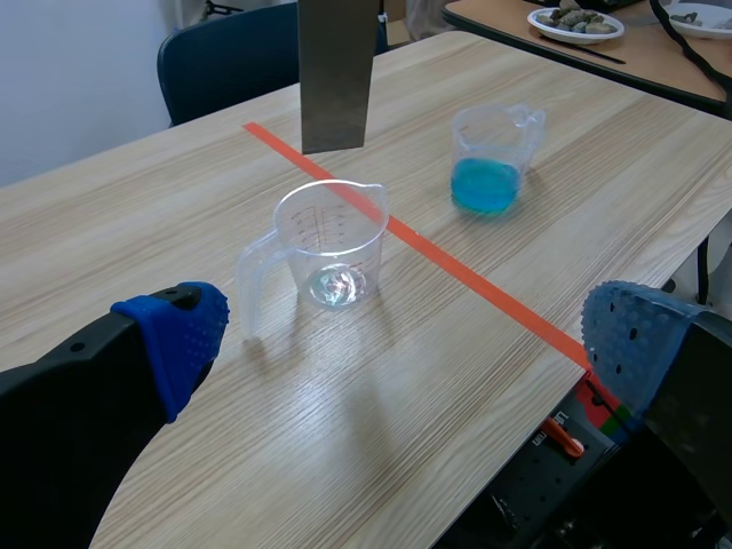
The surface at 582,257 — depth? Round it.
About 18 in.
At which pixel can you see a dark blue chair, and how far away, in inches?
230,58, 28 in
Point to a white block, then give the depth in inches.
White block not visible.
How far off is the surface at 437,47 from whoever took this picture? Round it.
About 33 in.
